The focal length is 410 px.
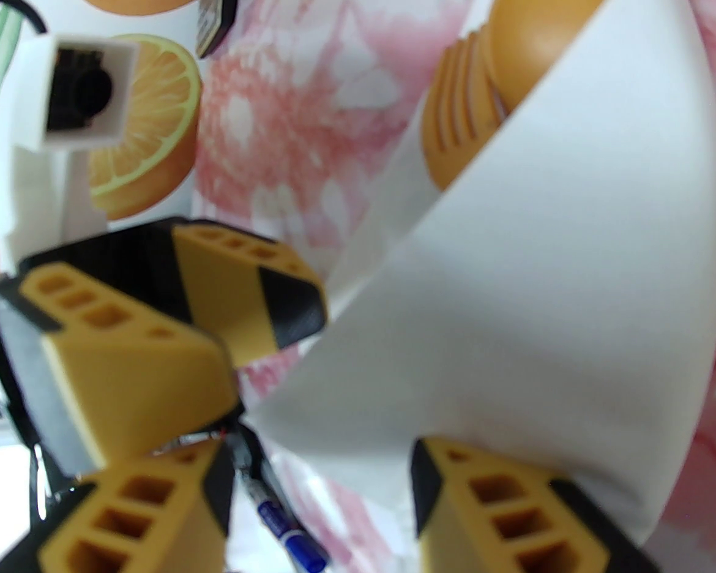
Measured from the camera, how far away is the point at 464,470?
0.243 feet

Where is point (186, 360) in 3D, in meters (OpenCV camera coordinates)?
(-0.032, 0.015, 0.073)

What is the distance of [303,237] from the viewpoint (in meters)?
0.195

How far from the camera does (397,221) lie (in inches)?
5.12

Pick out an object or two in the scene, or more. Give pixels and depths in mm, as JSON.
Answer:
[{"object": "blue pen", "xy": [289, 526], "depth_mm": 230}]

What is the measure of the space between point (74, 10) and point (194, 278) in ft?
1.744

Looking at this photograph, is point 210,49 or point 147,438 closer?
point 147,438

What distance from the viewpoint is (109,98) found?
10.8cm

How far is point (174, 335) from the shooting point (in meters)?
0.075

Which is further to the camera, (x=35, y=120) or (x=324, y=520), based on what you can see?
(x=324, y=520)

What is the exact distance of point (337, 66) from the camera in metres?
0.155

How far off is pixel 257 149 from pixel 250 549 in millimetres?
423

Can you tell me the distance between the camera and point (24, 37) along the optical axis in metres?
0.316

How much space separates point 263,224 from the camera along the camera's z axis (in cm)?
24.7

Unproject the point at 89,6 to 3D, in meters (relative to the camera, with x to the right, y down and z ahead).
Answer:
(-0.358, -0.378, 0.351)

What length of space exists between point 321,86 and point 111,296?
134mm

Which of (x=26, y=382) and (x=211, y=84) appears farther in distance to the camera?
(x=211, y=84)

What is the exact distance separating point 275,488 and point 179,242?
0.216m
